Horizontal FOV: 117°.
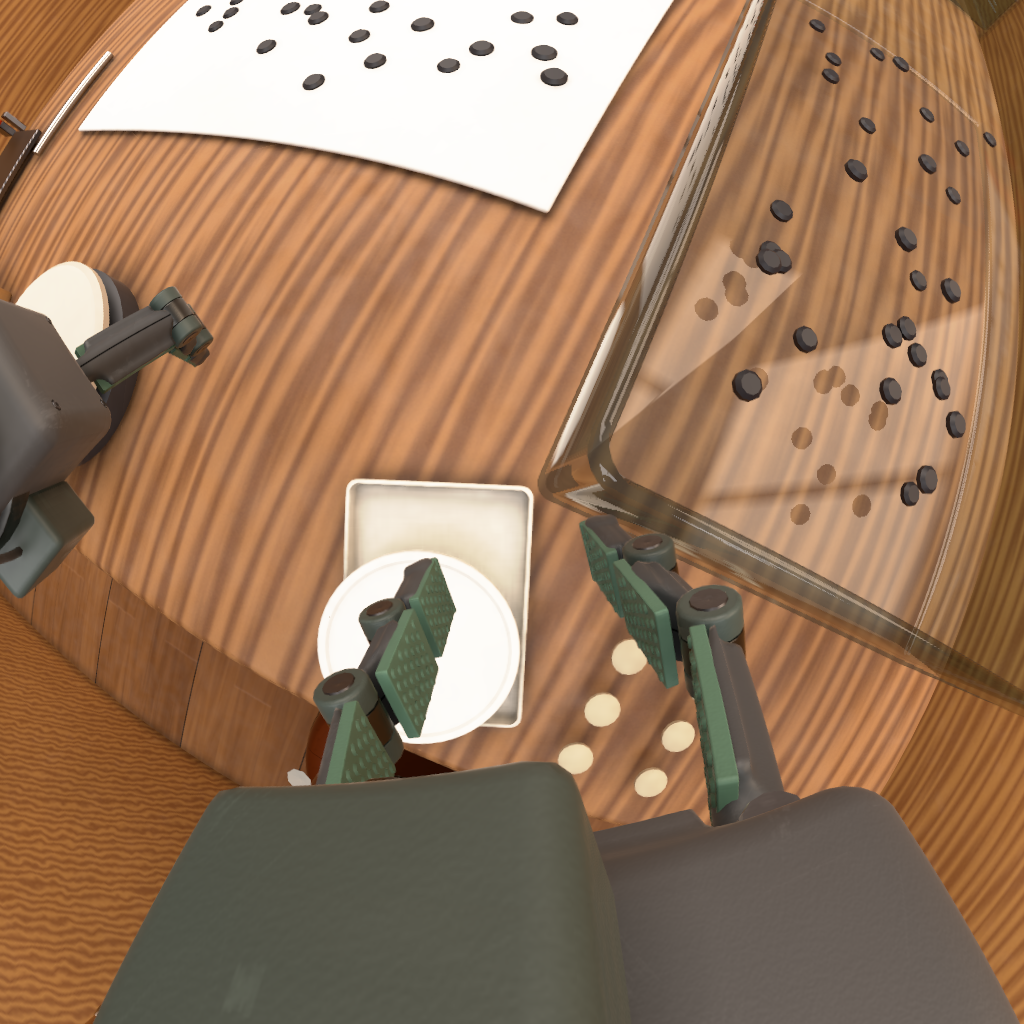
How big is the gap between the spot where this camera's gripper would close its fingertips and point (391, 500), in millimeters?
178

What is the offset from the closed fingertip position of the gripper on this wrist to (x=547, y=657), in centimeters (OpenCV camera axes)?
(2.0, 7.2, 15.9)

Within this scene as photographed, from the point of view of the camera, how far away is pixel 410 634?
0.142 m

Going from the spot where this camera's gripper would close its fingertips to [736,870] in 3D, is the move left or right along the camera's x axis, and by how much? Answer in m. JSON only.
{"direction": "right", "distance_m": 0.016}

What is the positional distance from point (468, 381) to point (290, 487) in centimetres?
14.4

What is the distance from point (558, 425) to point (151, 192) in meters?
0.447

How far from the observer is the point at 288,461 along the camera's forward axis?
32.6cm

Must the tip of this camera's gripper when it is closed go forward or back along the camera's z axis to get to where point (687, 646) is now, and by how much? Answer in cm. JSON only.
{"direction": "back", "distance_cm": 6.3}

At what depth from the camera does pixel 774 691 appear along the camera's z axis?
33.0cm

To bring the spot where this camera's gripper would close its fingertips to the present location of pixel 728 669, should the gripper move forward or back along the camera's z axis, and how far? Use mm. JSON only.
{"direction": "back", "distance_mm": 80}

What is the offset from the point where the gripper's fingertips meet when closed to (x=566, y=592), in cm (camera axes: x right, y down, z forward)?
(3.2, 2.7, 15.8)

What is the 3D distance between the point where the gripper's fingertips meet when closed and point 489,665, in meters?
0.135

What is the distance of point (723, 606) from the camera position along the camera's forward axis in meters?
0.103

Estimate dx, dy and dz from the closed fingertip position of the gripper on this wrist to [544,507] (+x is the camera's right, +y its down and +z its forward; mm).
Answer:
(17, -29, 157)

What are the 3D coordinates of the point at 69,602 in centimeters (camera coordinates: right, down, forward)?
(-135.0, 27.6, 109.3)

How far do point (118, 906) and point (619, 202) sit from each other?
1324 millimetres

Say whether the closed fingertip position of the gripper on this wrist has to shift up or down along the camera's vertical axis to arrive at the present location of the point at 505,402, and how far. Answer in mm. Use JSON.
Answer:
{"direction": "up", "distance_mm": 99}

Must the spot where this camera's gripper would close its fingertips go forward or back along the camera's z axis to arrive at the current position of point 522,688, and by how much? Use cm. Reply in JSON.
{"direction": "forward", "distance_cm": 14.2}

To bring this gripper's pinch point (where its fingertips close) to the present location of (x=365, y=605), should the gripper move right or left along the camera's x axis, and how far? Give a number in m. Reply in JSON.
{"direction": "left", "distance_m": 0.088}

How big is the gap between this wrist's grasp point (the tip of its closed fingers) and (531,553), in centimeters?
15.8
